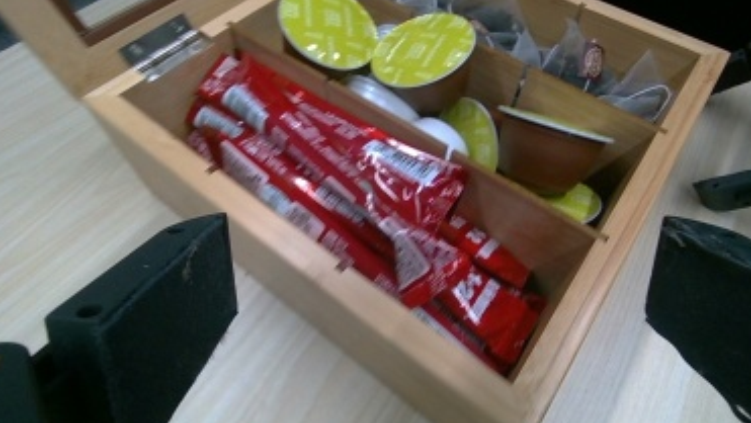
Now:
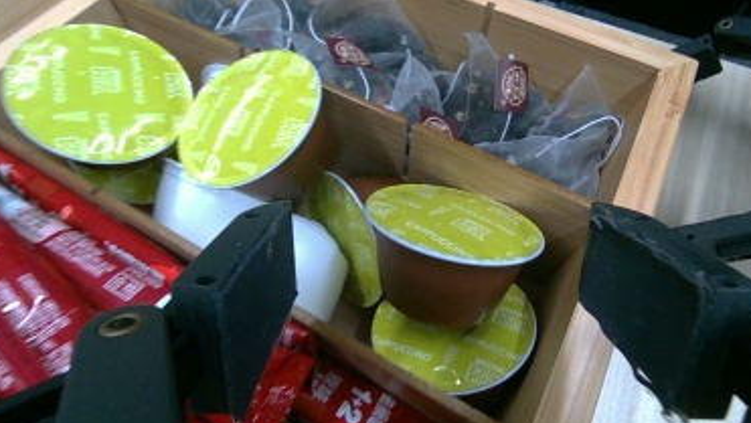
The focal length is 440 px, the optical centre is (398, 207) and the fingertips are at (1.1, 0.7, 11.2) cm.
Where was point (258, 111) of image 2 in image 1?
[432, 45]
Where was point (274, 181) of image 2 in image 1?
[433, 92]
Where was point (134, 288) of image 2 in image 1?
[353, 134]
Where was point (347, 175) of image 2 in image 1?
[477, 98]
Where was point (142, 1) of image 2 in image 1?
out of view
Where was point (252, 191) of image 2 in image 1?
[410, 101]
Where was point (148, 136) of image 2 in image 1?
[353, 56]
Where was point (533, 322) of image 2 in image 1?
[599, 203]
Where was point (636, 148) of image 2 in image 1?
[681, 97]
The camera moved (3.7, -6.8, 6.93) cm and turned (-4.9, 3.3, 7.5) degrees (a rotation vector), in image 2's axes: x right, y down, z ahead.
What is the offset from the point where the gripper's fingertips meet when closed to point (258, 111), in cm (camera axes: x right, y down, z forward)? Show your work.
Match in image 1: (432, 45)
Lens distortion: small
With the camera's turn undone = (432, 45) rotated by (4.9, -3.3, -7.5) degrees = (383, 0)
Shift in x = 383 − 258 = 125 px
Pixels from centre = 383 − 398 = -15 px
Depth = (focal length × move right − pixels from centre × move ahead) / shift = (440 × 3.7 − (-15) × 6.93) / 125 = (1628 − (-103.95)) / 125 = 1731.95 / 125 = 13.9 cm
Right of the camera = (x − centre x) × depth / focal length = (258 − 398) × 13.9 / 440 = -4.4 cm
Down from the camera = (y − centre y) × depth / focal length = (111 − 207) × 13.9 / 440 = -3.0 cm
From the fingertips = (right, down, depth) − fingertips = (-4.4, -3.0, 13.9) − (1.1, 0.7, 11.2) = (-5.5, -3.7, 2.7) cm
If I closed now, would that point be between the fingertips? no
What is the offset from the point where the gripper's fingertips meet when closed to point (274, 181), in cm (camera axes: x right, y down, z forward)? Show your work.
Match in image 1: (433, 92)
Lens distortion: small
With the camera's turn undone = (433, 92) rotated by (4.9, -3.3, -7.5) degrees = (390, 49)
Shift in y = 49 − 181 = -132 px
Pixels from centre = 49 − 207 = -158 px
Depth = (focal length × move down − pixels from centre × move ahead) / shift = (440 × (-6.8) − (-158) × 6.93) / (-132) = (-2992 − (-1094.94)) / (-132) = -1897.06 / (-132) = 14.4 cm
Right of the camera = (x − centre x) × depth / focal length = (274 − 398) × 14.4 / 440 = -4.1 cm
Down from the camera = (y − centre y) × depth / focal length = (181 − 207) × 14.4 / 440 = -0.9 cm
From the fingertips = (right, down, depth) − fingertips = (-4.1, -0.9, 14.4) − (1.1, 0.7, 11.2) = (-5.2, -1.6, 3.2) cm
If I closed now, would that point be between the fingertips? no
